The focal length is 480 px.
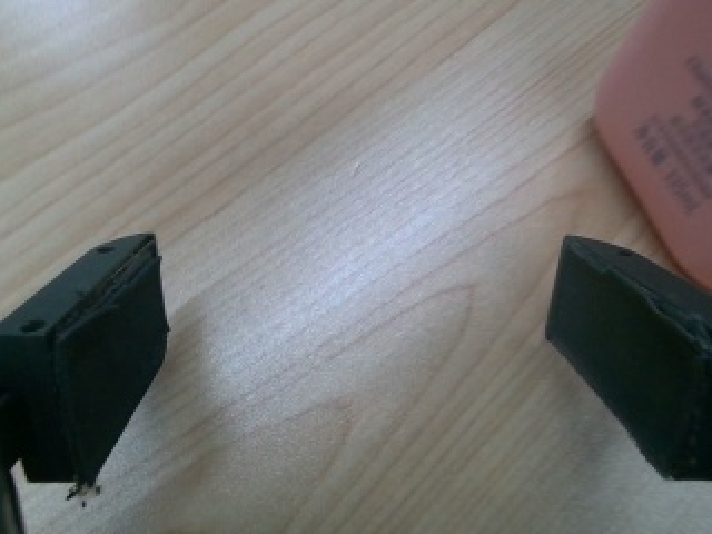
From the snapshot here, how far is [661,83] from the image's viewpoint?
0.340ft

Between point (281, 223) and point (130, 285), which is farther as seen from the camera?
point (281, 223)

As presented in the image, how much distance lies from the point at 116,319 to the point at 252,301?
0.04 meters

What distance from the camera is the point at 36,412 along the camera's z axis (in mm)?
62

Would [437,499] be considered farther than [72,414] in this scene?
Yes

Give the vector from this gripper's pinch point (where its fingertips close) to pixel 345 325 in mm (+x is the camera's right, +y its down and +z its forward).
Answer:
(-1, 18, 1)

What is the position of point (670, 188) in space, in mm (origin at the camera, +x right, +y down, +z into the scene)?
(68, -17, 108)

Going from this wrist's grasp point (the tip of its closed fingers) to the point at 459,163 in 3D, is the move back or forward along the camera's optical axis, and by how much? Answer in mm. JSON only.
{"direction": "forward", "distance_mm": 21}

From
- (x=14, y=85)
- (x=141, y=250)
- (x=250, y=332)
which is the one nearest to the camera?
(x=141, y=250)

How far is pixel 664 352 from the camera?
71 mm

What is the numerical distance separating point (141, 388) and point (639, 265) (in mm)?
87

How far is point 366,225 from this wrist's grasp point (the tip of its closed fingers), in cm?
1.4

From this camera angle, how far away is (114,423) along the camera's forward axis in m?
0.07

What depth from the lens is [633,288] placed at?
7.6 centimetres

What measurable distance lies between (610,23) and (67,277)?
16.7 cm

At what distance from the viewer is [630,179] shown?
12.0 centimetres

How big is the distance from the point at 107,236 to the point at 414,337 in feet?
0.26

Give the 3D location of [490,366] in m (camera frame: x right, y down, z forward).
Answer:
(0.029, 0.022, 0.107)

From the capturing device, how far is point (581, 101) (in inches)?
5.50

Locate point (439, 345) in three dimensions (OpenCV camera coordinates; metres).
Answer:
(0.018, 0.017, 0.108)

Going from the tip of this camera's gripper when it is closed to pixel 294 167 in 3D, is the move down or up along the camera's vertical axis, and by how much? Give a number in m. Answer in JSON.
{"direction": "up", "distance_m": 0.021}

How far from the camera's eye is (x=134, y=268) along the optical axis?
82 mm

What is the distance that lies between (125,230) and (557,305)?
3.90 inches

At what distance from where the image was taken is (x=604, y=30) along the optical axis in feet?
0.50

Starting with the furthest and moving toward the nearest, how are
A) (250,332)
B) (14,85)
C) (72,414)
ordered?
(14,85) → (250,332) → (72,414)

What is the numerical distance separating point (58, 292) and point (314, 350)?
0.05m

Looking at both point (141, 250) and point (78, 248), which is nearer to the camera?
point (141, 250)
